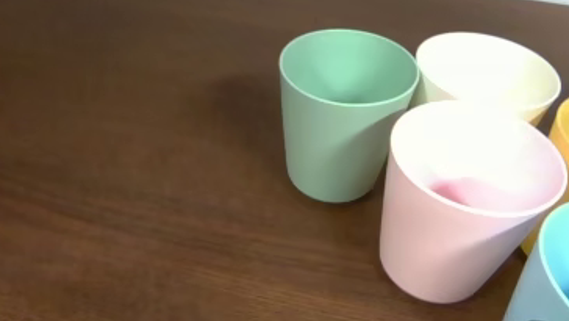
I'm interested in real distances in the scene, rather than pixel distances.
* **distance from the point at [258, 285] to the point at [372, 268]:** 6.5 cm.
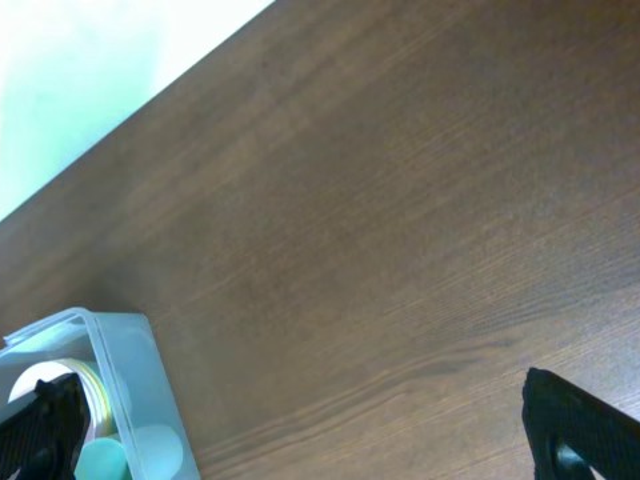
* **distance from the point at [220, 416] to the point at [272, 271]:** 16.1 cm.
